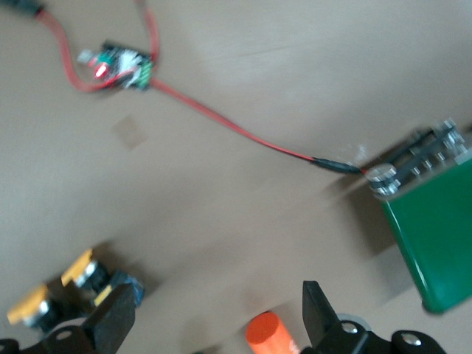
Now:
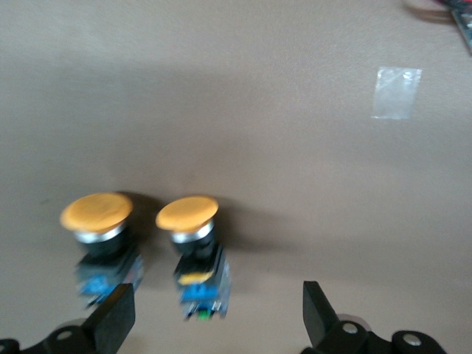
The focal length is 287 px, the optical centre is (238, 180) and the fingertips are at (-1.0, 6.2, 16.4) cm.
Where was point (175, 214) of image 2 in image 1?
[69, 271]
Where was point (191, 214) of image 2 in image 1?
[76, 265]
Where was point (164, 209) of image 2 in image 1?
[64, 274]
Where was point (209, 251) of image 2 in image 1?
[100, 277]
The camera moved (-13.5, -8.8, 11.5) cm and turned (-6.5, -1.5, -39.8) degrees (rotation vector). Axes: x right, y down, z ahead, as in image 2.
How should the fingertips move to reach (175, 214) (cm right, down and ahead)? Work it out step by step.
Same point in image 1: (69, 271)
Lens distortion: small
Without the rotation = (69, 271) rotated by (6.5, 1.5, 39.8) degrees = (71, 115)
Disparity in x = 71 - 175 = -104 px
Pixels from centre = 71 - 238 = -167 px
Depth = (focal length · move right - pixels from centre · move ahead) / disparity = (287 · (-13.5) - (-167) · 11.5) / (-104) = (-3874.5 - (-1920.5)) / (-104) = -1954 / (-104) = 18.8 cm
Right of the camera = (x - centre x) · depth / focal length = (175 - 238) · 18.8 / 287 = -4.1 cm
Down from the camera = (y - centre y) · depth / focal length = (214 - 180) · 18.8 / 287 = 2.2 cm
Offset = (right, down, depth) - fingertips = (-4.1, 2.2, 18.8) - (-1.0, 6.2, 16.4) = (-3.1, -4.0, 2.4) cm
Would the fingertips close on that exact spot? no
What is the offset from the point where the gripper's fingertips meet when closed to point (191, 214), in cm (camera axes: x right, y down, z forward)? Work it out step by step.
Same point in image 1: (76, 265)
Lens distortion: small
Without the rotation = (76, 265) rotated by (6.5, 1.5, 39.8) degrees = (80, 115)
Disparity in x = 80 - 191 = -111 px
Pixels from centre = 80 - 238 = -158 px
Depth = (focal length · move right - pixels from centre · move ahead) / disparity = (287 · (-13.5) - (-158) · 11.5) / (-111) = (-3874.5 - (-1817)) / (-111) = -2057.5 / (-111) = 18.5 cm
Right of the camera = (x - centre x) · depth / focal length = (191 - 238) · 18.5 / 287 = -3.0 cm
Down from the camera = (y - centre y) · depth / focal length = (214 - 180) · 18.5 / 287 = 2.2 cm
Offset = (right, down, depth) - fingertips = (-3.0, 2.2, 18.5) - (-1.0, 6.2, 16.4) = (-2.0, -4.0, 2.1) cm
Would the fingertips close on that exact spot? no
